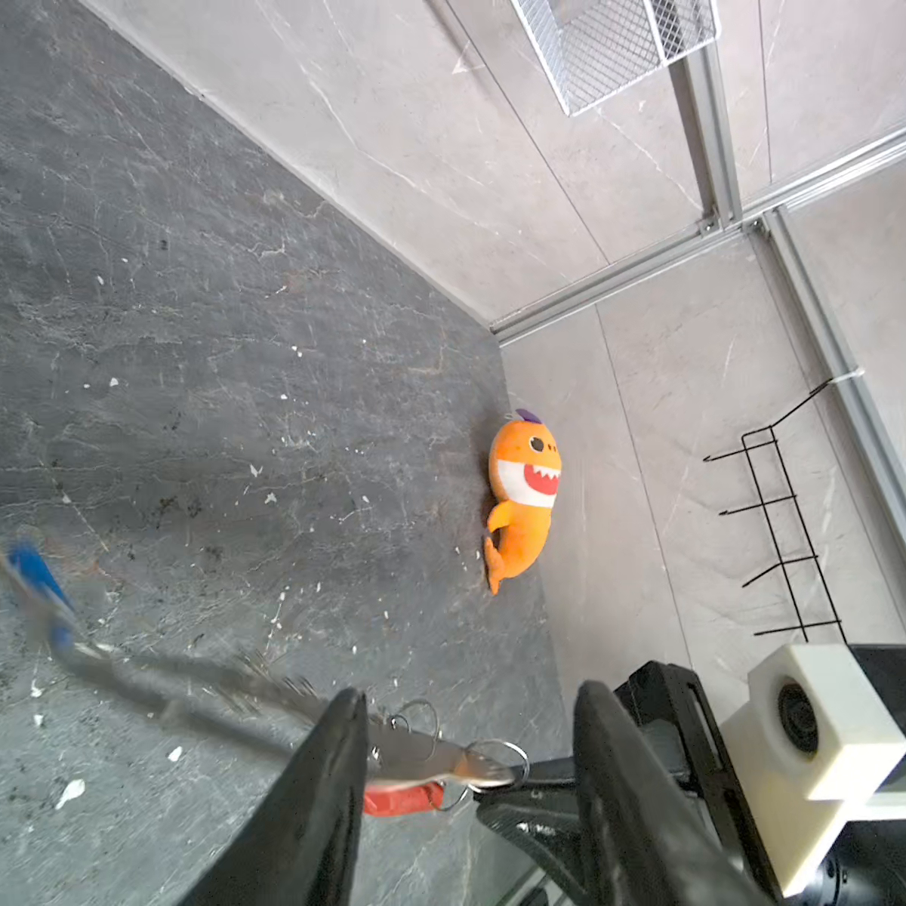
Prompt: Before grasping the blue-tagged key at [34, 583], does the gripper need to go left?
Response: yes

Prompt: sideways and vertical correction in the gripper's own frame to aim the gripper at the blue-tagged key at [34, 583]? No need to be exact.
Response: 23 cm left / 10 cm down

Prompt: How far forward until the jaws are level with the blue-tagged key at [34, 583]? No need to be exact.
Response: 15 cm

